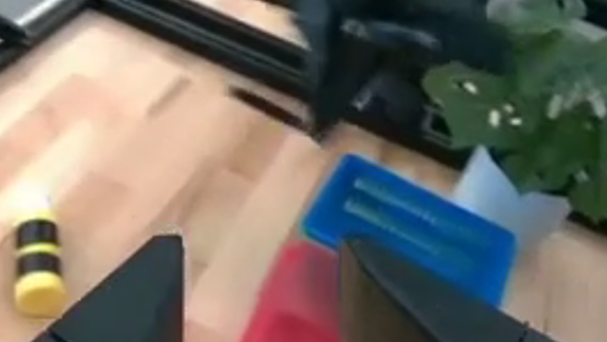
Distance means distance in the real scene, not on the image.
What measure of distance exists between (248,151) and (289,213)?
0.084 metres

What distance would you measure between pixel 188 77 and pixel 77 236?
0.861 feet

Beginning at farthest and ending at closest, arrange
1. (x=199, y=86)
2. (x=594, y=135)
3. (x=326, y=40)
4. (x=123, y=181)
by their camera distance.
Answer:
(x=199, y=86)
(x=123, y=181)
(x=594, y=135)
(x=326, y=40)

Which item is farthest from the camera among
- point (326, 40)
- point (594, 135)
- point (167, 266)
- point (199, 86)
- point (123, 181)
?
point (199, 86)

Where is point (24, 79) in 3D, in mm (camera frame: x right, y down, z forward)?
(-273, -89, 697)

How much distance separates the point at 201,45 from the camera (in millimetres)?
819

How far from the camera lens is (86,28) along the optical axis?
79.4 cm

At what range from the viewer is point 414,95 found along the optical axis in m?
0.815

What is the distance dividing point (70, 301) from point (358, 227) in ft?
0.827

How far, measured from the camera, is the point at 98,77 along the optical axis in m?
0.736

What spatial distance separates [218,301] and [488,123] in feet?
0.827

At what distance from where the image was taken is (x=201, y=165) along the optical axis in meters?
0.685

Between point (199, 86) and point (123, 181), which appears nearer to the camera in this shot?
point (123, 181)

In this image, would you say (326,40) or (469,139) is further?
(469,139)

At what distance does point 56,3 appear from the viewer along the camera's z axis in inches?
30.84

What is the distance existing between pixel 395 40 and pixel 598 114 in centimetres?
20.8

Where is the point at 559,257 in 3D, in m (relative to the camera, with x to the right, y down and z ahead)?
(0.237, 0.080, 0.748)

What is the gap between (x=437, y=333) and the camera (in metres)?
0.077

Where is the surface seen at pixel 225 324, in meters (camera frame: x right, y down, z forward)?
(-0.060, 0.114, 0.561)

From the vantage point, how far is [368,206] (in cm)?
65.6

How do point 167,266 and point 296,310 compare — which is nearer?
point 167,266

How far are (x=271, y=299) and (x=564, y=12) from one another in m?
0.322

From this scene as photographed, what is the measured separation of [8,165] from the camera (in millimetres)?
608
